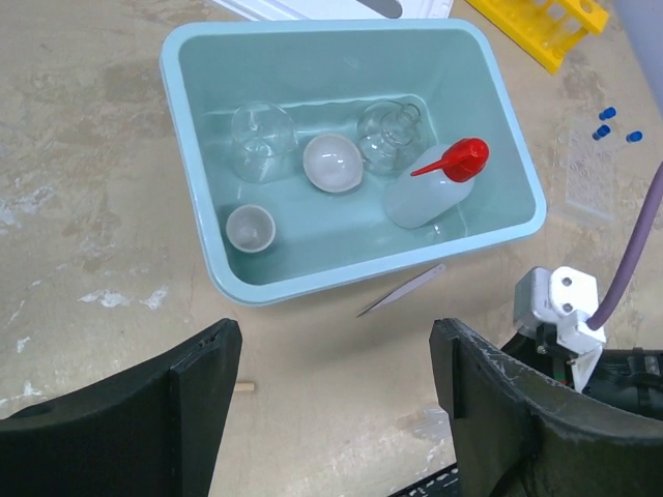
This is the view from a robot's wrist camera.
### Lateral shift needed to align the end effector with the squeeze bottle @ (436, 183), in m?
0.074m right.

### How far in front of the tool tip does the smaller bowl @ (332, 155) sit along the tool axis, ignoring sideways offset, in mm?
317mm.

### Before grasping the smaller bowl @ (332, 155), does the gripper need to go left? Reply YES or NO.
YES.

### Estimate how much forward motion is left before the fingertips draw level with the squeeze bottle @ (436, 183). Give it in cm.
24.4cm.

